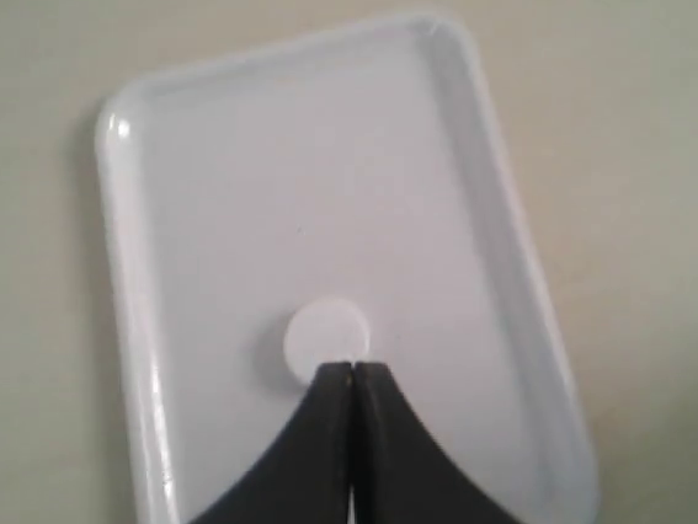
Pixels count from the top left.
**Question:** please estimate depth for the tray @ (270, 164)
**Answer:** approximately 304 mm

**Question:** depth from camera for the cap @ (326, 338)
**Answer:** approximately 288 mm

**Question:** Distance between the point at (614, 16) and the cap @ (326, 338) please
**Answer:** approximately 219 mm

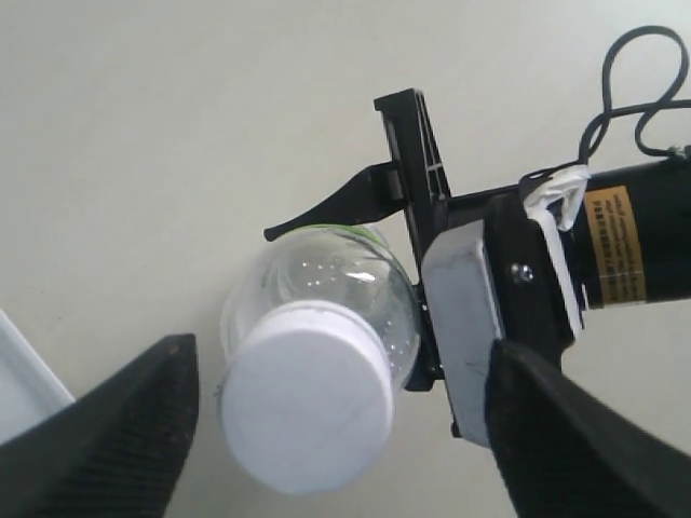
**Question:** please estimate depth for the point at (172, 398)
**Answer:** approximately 102 mm

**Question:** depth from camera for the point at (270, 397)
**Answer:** approximately 124 mm

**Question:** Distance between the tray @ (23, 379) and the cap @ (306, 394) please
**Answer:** approximately 276 mm

